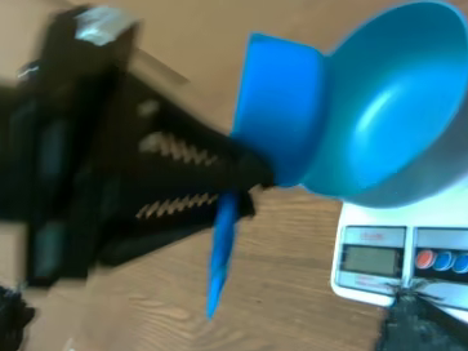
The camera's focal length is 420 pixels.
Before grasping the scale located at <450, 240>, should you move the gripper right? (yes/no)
yes

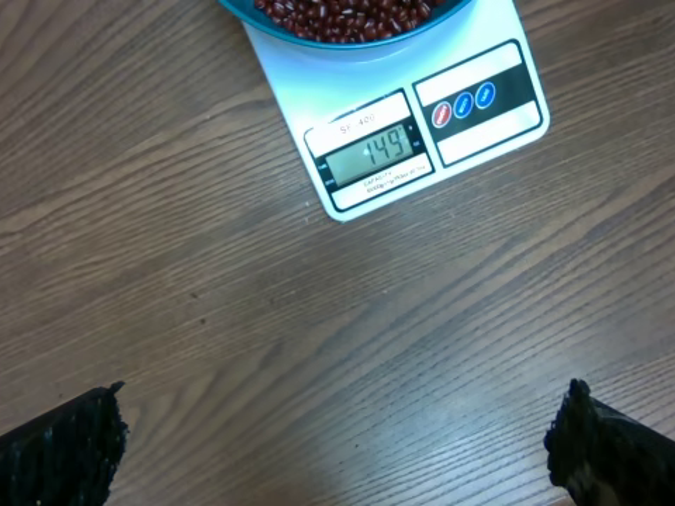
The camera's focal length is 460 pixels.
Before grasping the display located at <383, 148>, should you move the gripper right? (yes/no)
yes

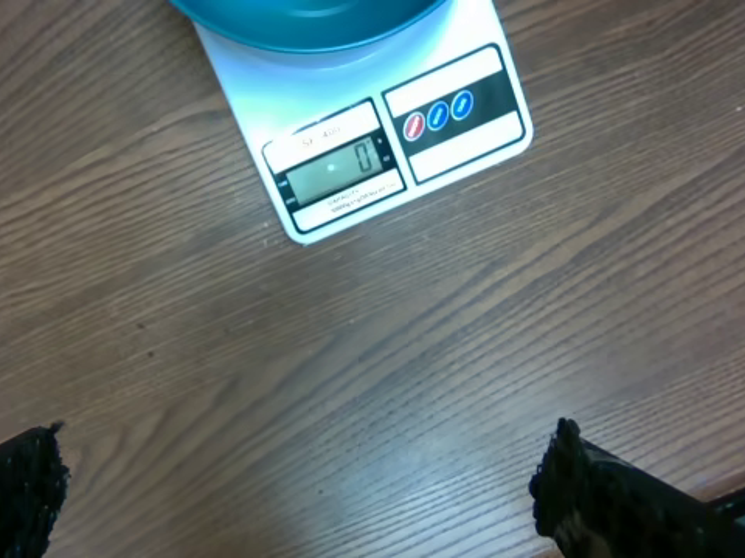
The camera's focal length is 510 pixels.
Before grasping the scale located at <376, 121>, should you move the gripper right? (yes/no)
yes

